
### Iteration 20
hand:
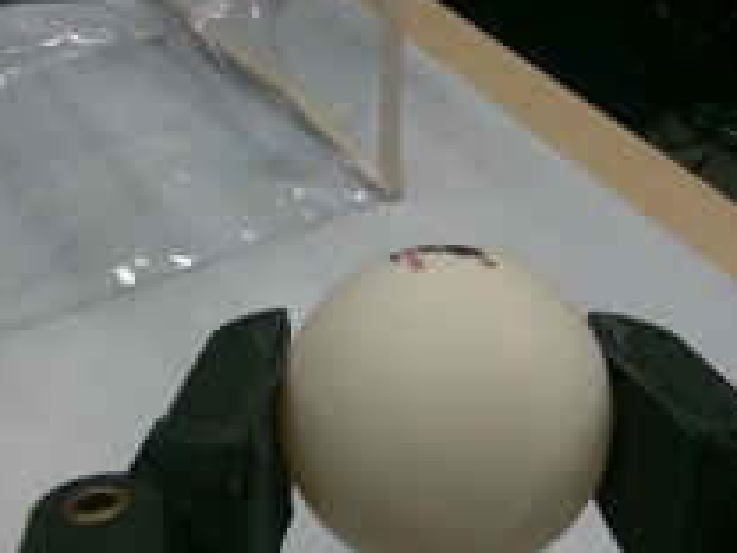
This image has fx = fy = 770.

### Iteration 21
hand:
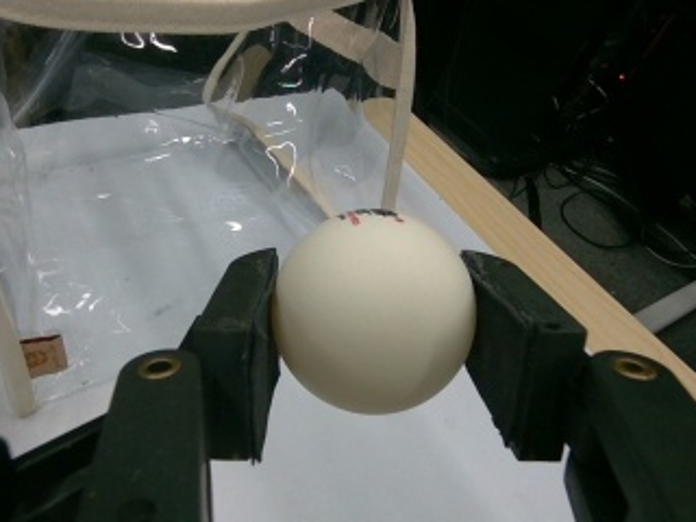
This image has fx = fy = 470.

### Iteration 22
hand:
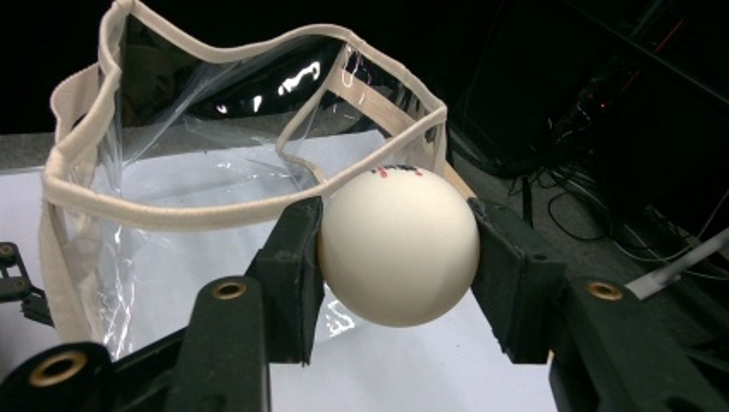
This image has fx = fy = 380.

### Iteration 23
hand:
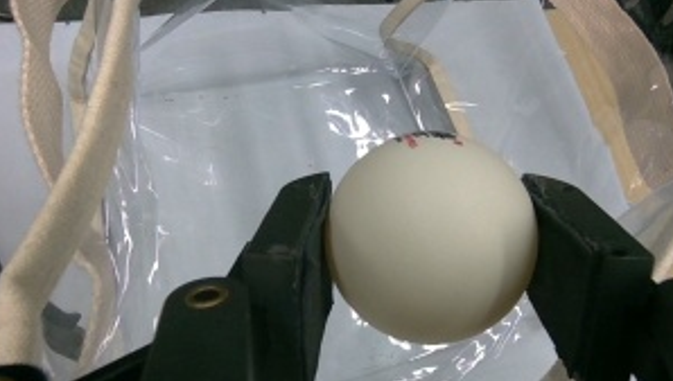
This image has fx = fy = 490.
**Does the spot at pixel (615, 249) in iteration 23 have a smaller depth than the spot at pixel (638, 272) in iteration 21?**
yep

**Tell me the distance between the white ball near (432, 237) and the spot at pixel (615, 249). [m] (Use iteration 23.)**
0.027

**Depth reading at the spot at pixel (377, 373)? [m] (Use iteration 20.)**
0.078

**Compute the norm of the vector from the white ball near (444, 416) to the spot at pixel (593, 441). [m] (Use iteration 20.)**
0.017

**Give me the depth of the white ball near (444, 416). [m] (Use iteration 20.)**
0.076

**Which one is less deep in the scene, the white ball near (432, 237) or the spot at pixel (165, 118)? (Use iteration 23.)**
white ball near (432, 237)

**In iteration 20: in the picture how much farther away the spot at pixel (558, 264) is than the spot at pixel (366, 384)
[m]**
0.302

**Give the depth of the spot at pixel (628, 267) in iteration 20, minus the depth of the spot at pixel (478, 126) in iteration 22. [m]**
-1.166

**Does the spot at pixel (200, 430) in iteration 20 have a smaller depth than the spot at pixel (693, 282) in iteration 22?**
yep

